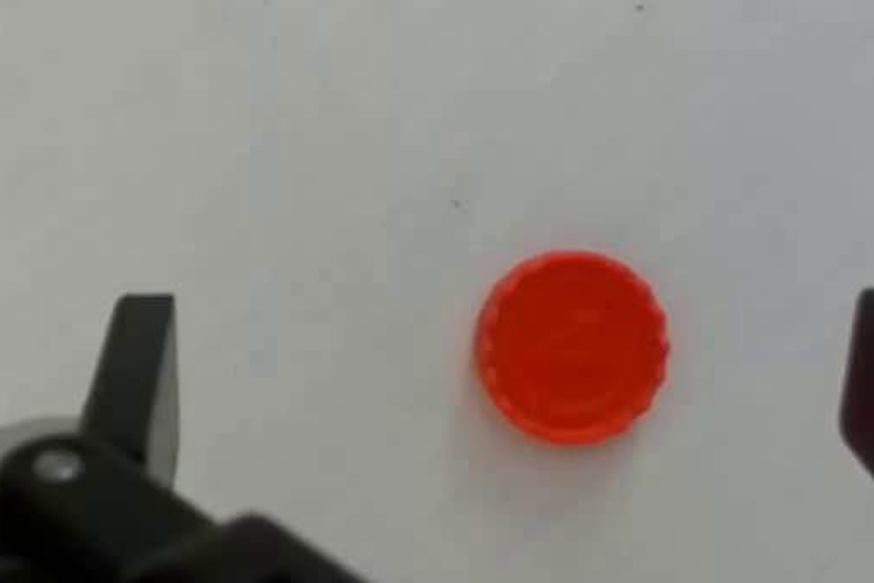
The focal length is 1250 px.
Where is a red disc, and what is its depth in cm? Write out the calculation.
Position in the image: (570, 329)
Endpoints: (553, 442), (589, 253)
Size in pixels = √((589 - 553)² + (442 - 253)²) = 192 px
True size ≈ 3.2 cm
Depth = focal length · true size / size in pixels = 1250 · 3.2 / 192 = 20.8 cm
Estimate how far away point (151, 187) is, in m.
0.200
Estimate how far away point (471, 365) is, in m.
0.208
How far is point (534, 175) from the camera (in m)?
0.208
